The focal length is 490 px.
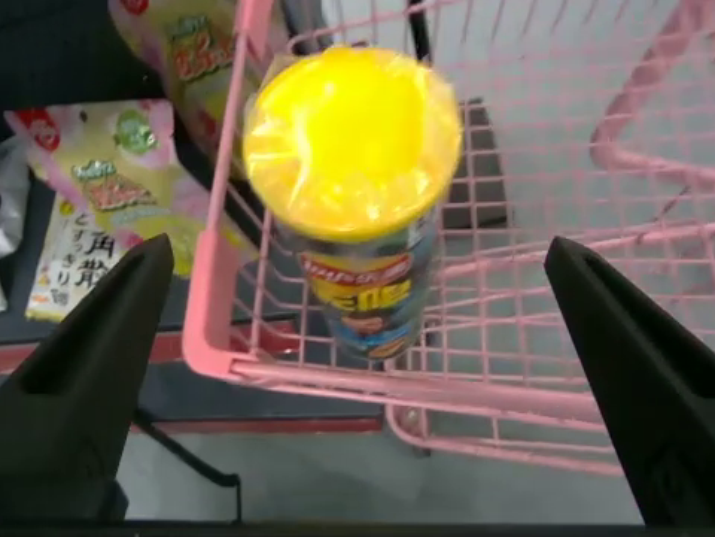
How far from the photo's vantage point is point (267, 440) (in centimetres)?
97.6

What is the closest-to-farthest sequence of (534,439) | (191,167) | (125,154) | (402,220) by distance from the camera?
(402,220), (125,154), (191,167), (534,439)

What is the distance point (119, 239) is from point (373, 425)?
0.544 metres

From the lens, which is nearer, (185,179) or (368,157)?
(368,157)

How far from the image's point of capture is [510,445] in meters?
0.799

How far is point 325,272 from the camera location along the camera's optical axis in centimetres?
18.7

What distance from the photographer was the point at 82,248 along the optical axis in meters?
0.536

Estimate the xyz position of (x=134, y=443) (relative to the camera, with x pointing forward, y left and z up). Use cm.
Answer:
(101.7, 48.1, -37.9)

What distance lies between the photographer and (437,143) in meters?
0.152

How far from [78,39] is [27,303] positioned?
1.021 feet

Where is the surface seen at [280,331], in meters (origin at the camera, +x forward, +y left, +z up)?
(0.488, 0.078, -0.064)

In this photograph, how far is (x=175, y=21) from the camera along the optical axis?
42.7 centimetres

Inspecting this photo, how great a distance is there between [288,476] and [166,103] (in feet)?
2.629

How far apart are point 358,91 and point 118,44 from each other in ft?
1.560

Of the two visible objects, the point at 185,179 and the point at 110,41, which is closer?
the point at 185,179

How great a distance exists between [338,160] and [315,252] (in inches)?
1.41

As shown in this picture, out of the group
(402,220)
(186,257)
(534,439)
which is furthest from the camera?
(534,439)

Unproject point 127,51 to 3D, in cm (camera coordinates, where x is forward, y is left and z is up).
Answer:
(51.8, 25.4, 23.9)

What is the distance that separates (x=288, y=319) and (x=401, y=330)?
9.37 inches

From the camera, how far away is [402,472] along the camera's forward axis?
901 millimetres

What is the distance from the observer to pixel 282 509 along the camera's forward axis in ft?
3.055

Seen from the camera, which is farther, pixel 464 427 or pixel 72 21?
pixel 464 427

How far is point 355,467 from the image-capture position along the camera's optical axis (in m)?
0.924
